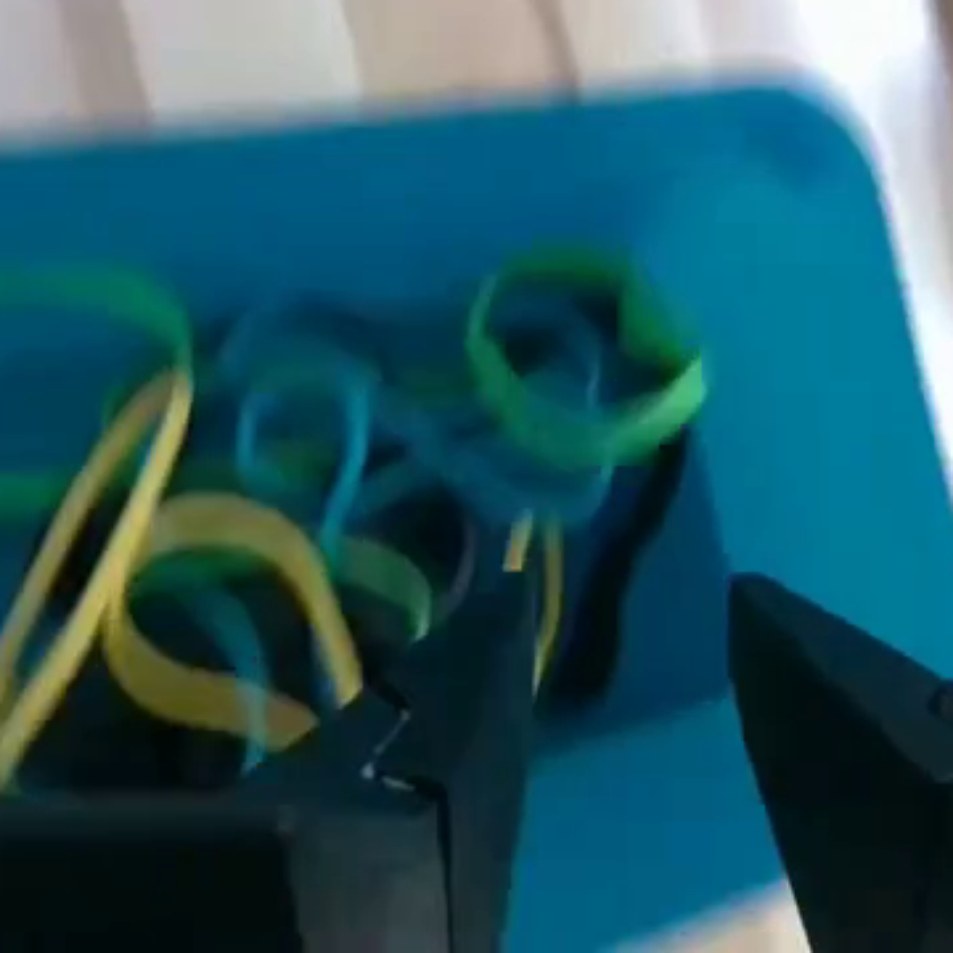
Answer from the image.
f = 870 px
Query: how far forward along the approach axis is the blue bin at <366, 213> relative to the finger tips
Tell me briefly.
Result: Around 5.3 centimetres forward.
Query: In which lateral direction, left or right, does the blue bin at <366, 213> sit relative to the gripper? Tell me briefly.
Result: Going by the photo, left.
Query: To aim straight at the blue bin at <366, 213>, how far up or down in the gripper frame should the gripper travel? Tell me briefly.
Result: Just 4.6 centimetres up.
